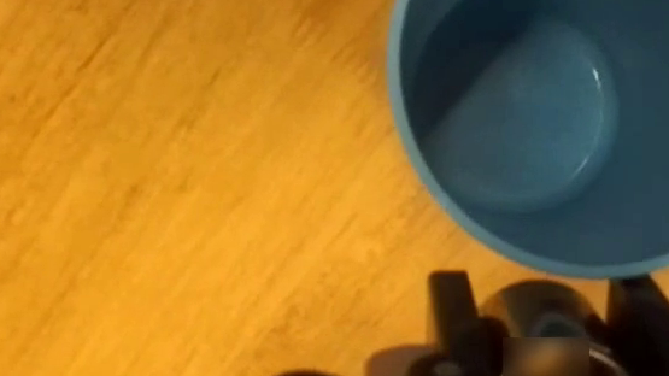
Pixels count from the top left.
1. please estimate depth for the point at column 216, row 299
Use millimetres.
roughly 254 millimetres
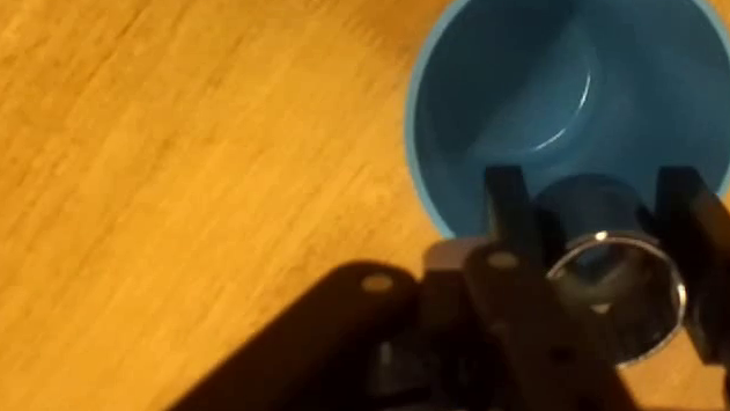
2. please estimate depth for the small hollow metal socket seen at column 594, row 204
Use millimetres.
roughly 154 millimetres
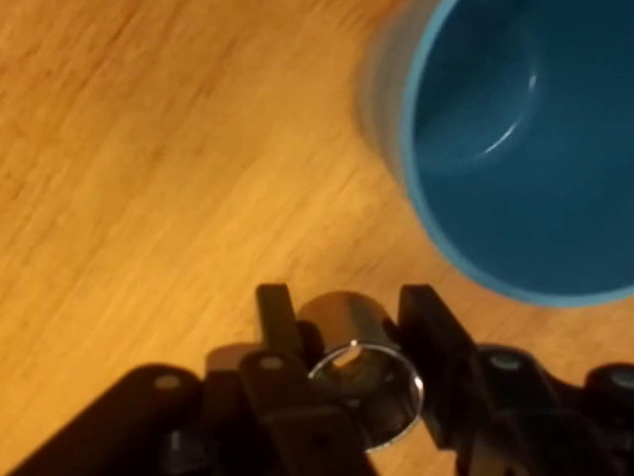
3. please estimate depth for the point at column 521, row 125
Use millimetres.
roughly 223 millimetres
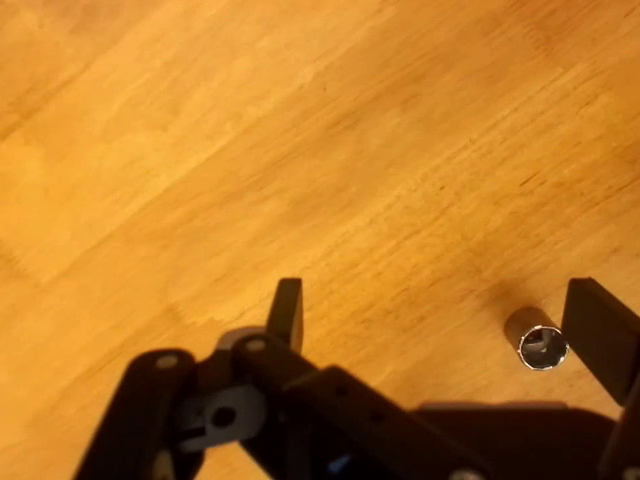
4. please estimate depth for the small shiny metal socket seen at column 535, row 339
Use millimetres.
roughly 269 millimetres
